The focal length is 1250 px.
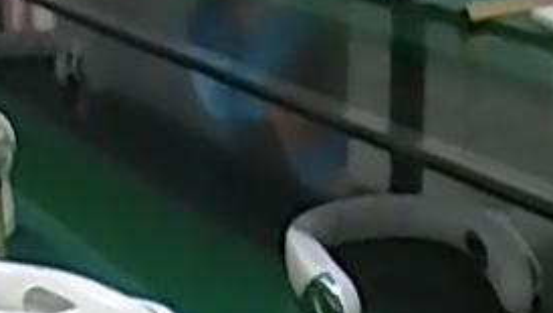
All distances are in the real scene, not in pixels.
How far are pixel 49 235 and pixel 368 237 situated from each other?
354mm

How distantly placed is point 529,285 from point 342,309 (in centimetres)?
15.6

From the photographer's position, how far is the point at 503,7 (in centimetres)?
197.5

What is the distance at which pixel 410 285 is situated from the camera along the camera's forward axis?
1.052 metres

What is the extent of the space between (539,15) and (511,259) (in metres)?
0.946

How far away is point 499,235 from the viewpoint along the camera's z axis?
106.3 centimetres

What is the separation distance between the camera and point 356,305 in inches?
39.39

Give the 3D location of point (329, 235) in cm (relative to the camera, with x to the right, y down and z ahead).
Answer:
(4.8, 7.2, 115.0)

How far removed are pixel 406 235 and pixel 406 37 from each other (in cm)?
100.4

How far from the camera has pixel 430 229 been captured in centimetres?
118.3

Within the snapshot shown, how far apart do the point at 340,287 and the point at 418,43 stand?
120.0 centimetres

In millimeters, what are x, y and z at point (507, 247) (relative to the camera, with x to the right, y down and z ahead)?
(188, 74, 1042)

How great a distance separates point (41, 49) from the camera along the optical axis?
1.712m

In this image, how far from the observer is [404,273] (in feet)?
3.516

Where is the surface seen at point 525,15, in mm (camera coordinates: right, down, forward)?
(377, -215, 1942)

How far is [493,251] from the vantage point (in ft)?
3.468

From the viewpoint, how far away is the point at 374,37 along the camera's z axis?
8.114 feet
